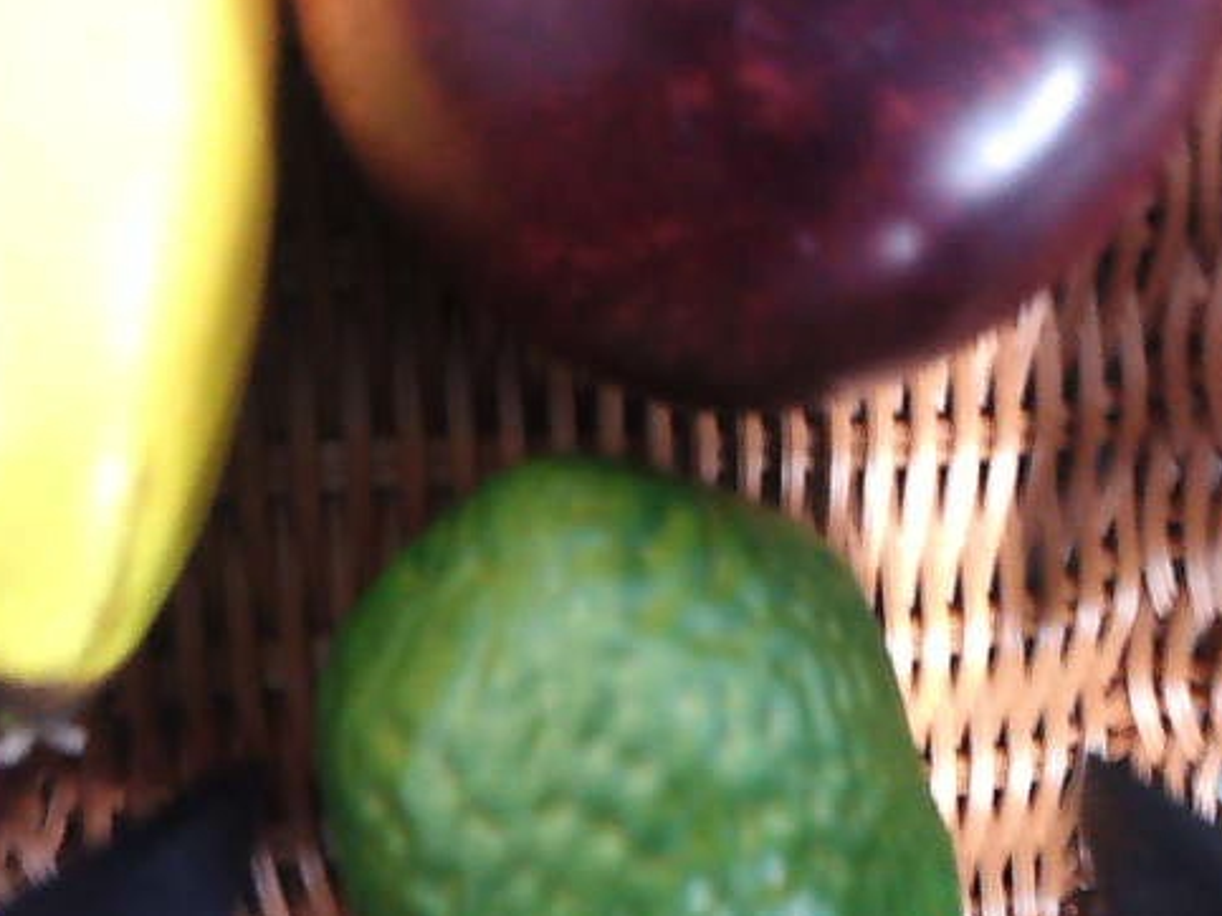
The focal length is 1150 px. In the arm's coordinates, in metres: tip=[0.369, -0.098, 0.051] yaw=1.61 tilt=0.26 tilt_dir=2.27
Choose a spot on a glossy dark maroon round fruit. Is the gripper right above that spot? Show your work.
Glossy dark maroon round fruit: pixel (783, 127)
Going straight down, the gripper lands at: (681, 783)
Gap right in the image ≈ -0.002 m
Gap up in the image ≈ 0.062 m
Image right, in the arm's axes = (cos(yaw), sin(yaw)) = (cos(1.61), sin(1.61)) = (-0.039, 0.999)
Image up, in the arm's axes = (-sin(yaw), cos(yaw)) = (-0.999, -0.039)
Move = gap right × image right + gap up × image up = -0.002 × (-0.039, 0.999) + 0.062 × (-0.999, -0.039) = (-0.062, -0.004) m
New position = tip + move = (0.369, -0.098) + (-0.062, -0.004) = (0.307, -0.102) m
Distance to move = √((-0.062)² + (-0.004)²) = 0.062 m
Lined up (within 0.02 m)? 0.062 ≥ 0.02, so no
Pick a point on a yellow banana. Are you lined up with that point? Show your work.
Yellow banana: pixel (46, 279)
Going straight down, the gripper lands at: (681, 783)
Gap right in the image ≈ -0.052 m
Gap up in the image ≈ 0.053 m
Image right, in the arm's axes = (cos(yaw), sin(yaw)) = (cos(1.61), sin(1.61)) = (-0.039, 0.999)
Image up, in the arm's axes = (-sin(yaw), cos(yaw)) = (-0.999, -0.039)
Move = gap right × image right + gap up × image up = -0.052 × (-0.039, 0.999) + 0.053 × (-0.999, -0.039) = (-0.051, -0.054) m
New position = tip + move = (0.369, -0.098) + (-0.051, -0.054) = (0.318, -0.152) m
Distance to move = √((-0.051)² + (-0.054)²) = 0.074 m
Lined up (within 0.02 m)? 0.074 ≥ 0.02, so no
